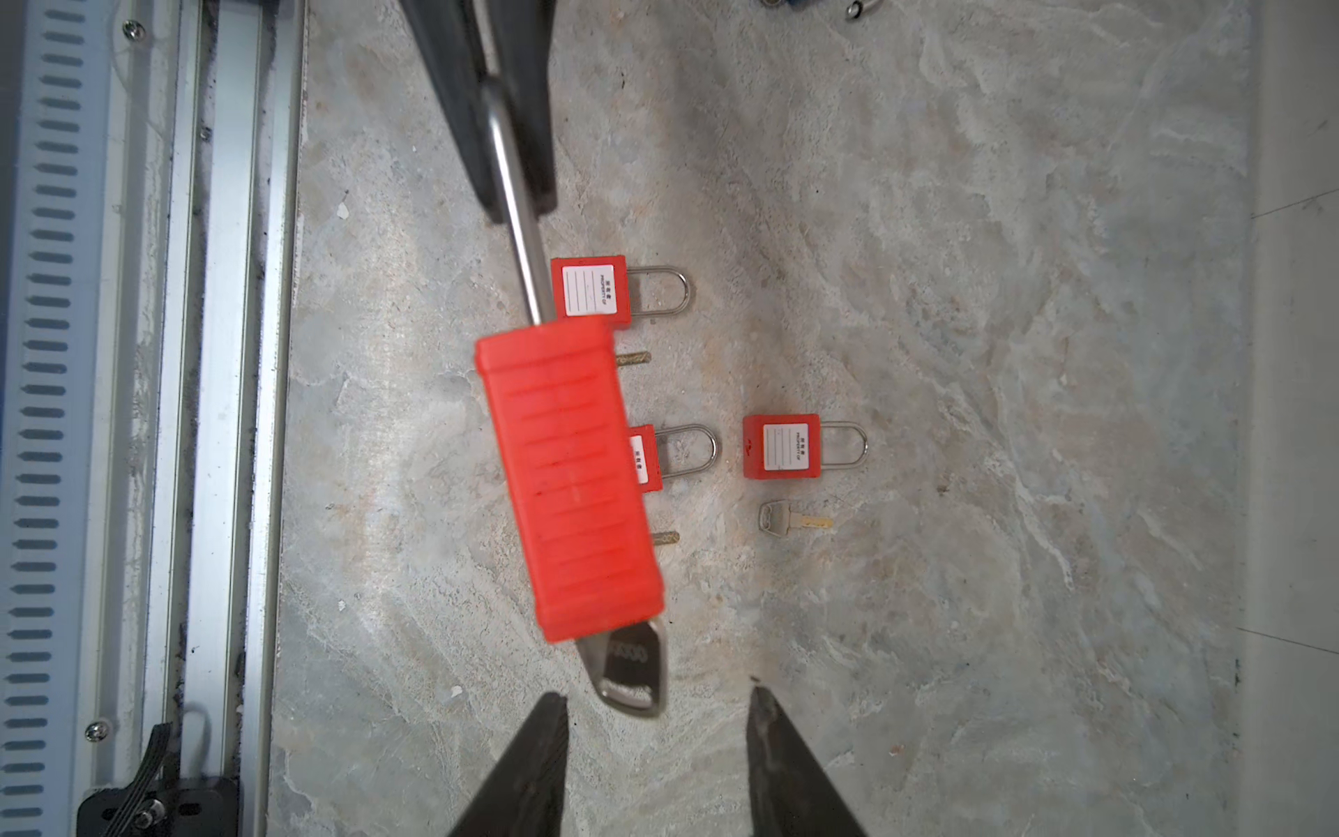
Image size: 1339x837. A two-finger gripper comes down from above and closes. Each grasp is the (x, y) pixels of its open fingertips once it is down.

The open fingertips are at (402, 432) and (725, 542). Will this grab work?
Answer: Yes

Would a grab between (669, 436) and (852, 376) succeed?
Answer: No

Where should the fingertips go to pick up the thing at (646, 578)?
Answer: [[469, 499], [672, 448]]

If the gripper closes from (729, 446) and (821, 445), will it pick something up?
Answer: Yes

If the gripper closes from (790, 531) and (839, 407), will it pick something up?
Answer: No

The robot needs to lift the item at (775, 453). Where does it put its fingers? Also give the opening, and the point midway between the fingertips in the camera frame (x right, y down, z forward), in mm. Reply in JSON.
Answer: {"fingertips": [[773, 508], [779, 383]], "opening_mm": 79, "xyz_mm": [88, -3, 317]}

